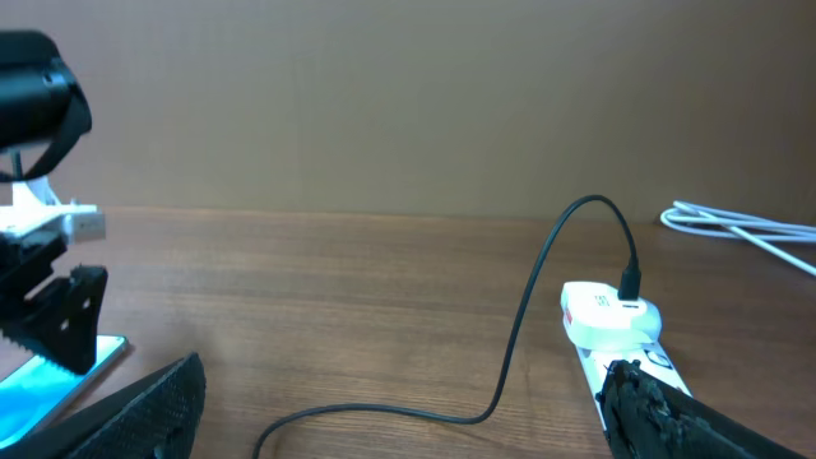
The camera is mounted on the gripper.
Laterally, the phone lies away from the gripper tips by 290 millimeters left.
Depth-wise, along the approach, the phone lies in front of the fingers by 171 millimeters.
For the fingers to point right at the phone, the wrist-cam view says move down.
